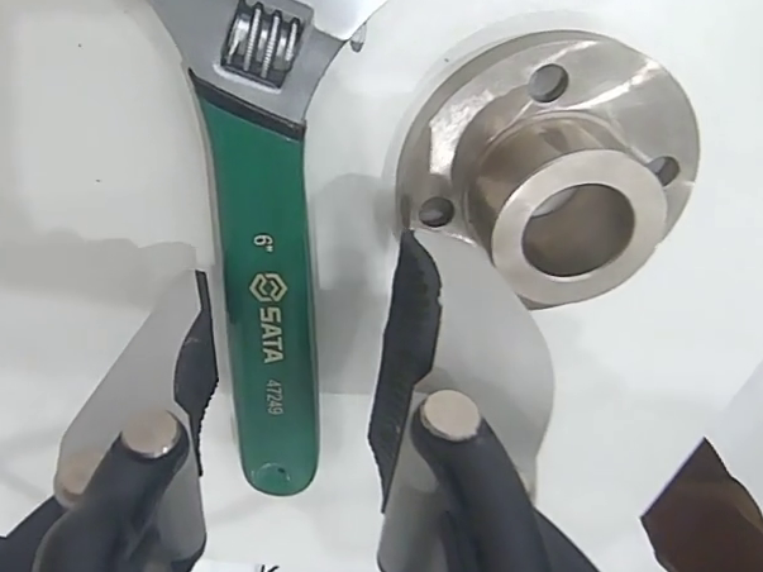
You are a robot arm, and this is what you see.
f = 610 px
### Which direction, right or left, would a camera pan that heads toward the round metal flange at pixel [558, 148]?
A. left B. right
B

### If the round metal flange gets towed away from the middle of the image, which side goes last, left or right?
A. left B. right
A

